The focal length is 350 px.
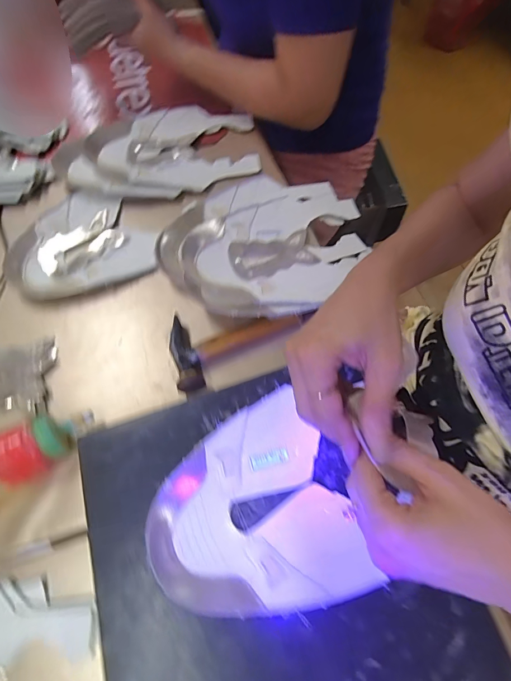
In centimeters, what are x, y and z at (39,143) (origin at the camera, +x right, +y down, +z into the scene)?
(-33.5, -30.6, 55.0)

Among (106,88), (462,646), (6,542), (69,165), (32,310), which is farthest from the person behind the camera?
(106,88)

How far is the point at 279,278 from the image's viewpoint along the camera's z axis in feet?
1.42

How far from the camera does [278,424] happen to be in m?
0.35

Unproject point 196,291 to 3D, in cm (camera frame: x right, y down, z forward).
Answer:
(-6.7, -5.6, 40.4)

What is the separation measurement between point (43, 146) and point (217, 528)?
603mm

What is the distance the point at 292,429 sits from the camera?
34.7cm

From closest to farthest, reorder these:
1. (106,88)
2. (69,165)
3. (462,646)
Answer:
(462,646) → (69,165) → (106,88)

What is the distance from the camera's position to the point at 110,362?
1.337ft

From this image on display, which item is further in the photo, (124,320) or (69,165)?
(69,165)

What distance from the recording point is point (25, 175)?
0.52 m

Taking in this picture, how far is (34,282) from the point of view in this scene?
1.450 ft

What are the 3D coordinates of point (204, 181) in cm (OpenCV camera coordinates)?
(-7.4, -23.0, 51.4)

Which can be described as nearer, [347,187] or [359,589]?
[359,589]

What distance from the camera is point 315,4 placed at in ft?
1.65

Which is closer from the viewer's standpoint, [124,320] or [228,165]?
[124,320]

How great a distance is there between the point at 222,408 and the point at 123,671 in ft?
0.71

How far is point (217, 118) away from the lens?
1.857ft

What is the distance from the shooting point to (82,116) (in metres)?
0.60

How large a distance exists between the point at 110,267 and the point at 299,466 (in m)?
0.33

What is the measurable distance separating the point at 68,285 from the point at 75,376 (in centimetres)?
11.9

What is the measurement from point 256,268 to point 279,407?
7.05 inches

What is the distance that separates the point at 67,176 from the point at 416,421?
1.843 feet
